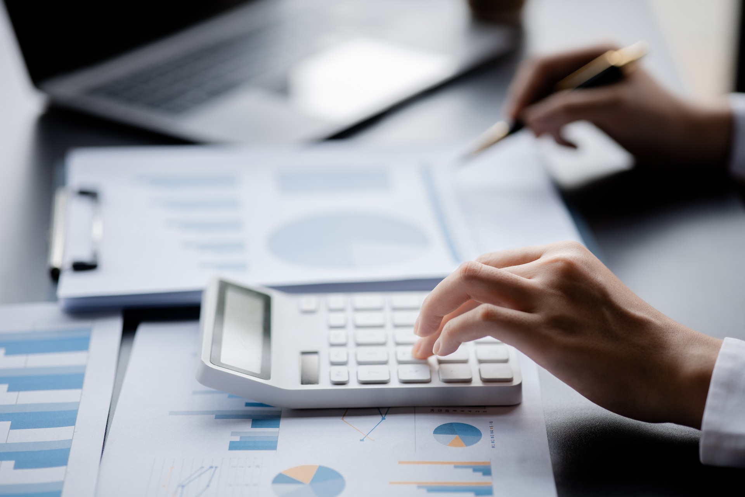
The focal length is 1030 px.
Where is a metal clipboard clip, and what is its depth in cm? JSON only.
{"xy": [63, 230], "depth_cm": 56.2}
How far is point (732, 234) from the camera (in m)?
0.568
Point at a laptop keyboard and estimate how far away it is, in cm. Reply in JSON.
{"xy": [214, 69], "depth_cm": 71.4}
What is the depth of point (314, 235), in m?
0.565
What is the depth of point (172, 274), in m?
0.531
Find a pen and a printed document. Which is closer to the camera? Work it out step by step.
Pen: at (572, 82), depth ≈ 65.0 cm
Printed document: at (297, 218), depth ≈ 57.8 cm
Compare the depths: 57.8 < 65.0
Answer: printed document
